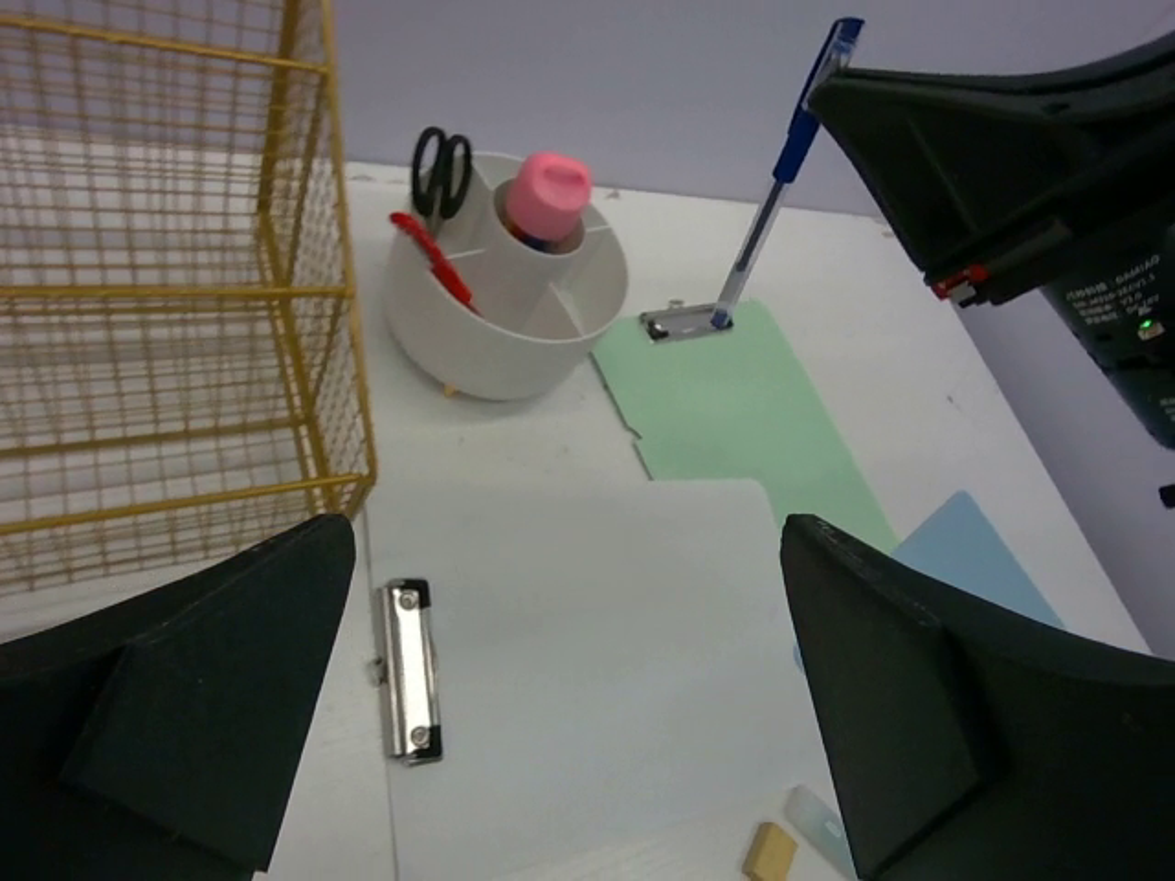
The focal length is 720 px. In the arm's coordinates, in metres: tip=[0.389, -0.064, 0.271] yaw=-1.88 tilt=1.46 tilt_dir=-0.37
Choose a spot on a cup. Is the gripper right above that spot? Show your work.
Cup: at (505, 303)
Where the gripper would land: (343, 744)
Gap right in the image ≈ 0.041 m
Gap up in the image ≈ 0.248 m
Image right, in the arm's axes = (cos(yaw), sin(yaw)) = (cos(-1.88), sin(-1.88)) = (-0.304, -0.953)
Image up, in the arm's axes = (-sin(yaw), cos(yaw)) = (0.953, -0.304)
Move = gap right · image right + gap up · image up = 0.041 · (-0.304, -0.953) + 0.248 · (0.953, -0.304) = (0.224, -0.114) m
Goal = tip + move = (0.389, -0.064) + (0.224, -0.114) = (0.613, -0.178) m
Distance to move = √(0.224² + (-0.114)²) = 0.251 m
Lined up (within 0.02 m)? 0.251 ≥ 0.02, so no
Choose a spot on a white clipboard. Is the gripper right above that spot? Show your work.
White clipboard: at (588, 623)
Where the gripper would land: (343, 744)
Gap right in the image ≈ 0.135 m
Gap up in the image ≈ 0.082 m
Image right, in the arm's axes = (cos(yaw), sin(yaw)) = (cos(-1.88), sin(-1.88)) = (-0.304, -0.953)
Image up, in the arm's axes = (-sin(yaw), cos(yaw)) = (0.953, -0.304)
Move = gap right · image right + gap up · image up = 0.135 · (-0.304, -0.953) + 0.082 · (0.953, -0.304) = (0.037, -0.154) m
Goal = tip + move = (0.389, -0.064) + (0.037, -0.154) = (0.426, -0.218) m
Distance to move = √(0.037² + (-0.154)²) = 0.158 m
Lined up (within 0.02 m)? 0.158 ≥ 0.02, so no
